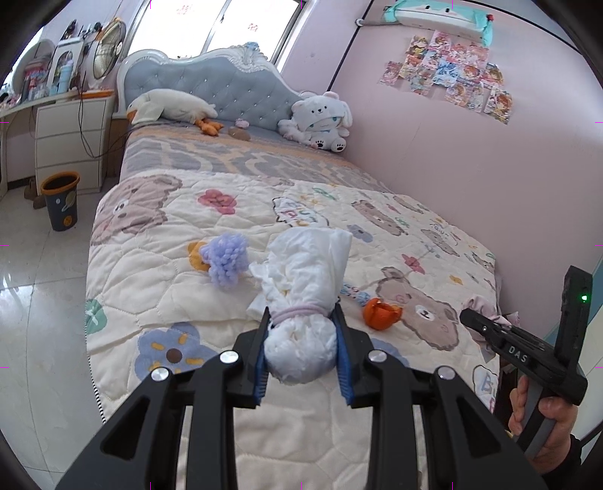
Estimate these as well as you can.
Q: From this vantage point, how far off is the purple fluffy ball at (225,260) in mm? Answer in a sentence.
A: It's roughly 246 millimetres from the lens.
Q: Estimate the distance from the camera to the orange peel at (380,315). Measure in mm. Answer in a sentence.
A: It's roughly 320 millimetres from the lens.
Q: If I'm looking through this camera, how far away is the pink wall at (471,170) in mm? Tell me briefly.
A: About 1264 millimetres from the camera.
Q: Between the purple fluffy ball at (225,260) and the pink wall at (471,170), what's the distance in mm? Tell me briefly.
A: Around 1781 millimetres, point to point.
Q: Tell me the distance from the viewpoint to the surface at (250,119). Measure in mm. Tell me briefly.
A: 1765 millimetres, roughly.
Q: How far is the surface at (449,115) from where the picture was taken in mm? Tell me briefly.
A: 1284 millimetres or so.
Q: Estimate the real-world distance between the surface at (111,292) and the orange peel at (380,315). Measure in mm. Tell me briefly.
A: Roughly 360 millimetres in a straight line.
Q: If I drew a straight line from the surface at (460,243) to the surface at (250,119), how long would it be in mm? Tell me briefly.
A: Estimated: 1911 millimetres.
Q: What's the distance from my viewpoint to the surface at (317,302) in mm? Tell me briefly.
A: About 101 millimetres.
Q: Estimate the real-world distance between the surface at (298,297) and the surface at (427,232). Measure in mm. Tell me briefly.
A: Estimated: 1119 millimetres.
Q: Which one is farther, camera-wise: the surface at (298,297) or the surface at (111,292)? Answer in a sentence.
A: I'd go with the surface at (111,292).
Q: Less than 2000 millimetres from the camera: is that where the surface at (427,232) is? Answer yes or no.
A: yes
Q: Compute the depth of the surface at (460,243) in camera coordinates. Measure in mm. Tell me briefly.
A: Maybe 1187 millimetres.
